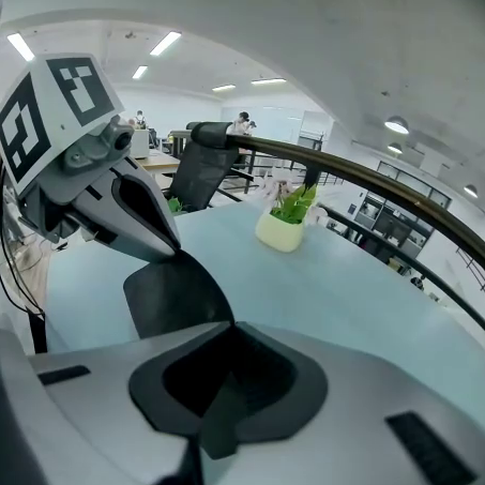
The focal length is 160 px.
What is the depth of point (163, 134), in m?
4.558
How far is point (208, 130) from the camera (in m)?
0.857
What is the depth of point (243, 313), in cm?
24.9
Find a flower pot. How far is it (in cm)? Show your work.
Pixel: (283, 236)
Edges: (255, 227), (301, 239)
Size in the image = √((301 - 255)² + (239 - 227)²) = 48 px
Physical size ≈ 12.0 cm
Depth = focal length × physical size / size in the image = 160 × 12.0 / 48 = 40.0 cm
